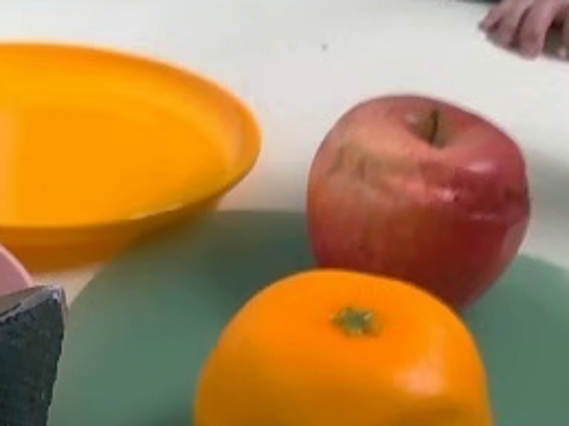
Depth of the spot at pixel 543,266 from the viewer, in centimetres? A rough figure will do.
35 centimetres

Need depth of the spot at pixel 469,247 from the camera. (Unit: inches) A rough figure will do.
11 inches

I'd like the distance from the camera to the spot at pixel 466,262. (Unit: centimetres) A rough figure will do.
28 centimetres

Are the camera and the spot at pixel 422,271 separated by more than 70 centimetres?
no

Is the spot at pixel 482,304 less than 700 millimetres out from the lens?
yes

